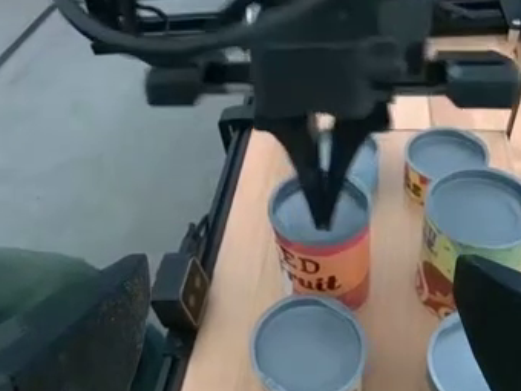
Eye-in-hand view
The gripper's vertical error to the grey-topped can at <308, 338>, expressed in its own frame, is 125 mm down.
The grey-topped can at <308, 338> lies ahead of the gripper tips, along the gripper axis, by 142 mm.
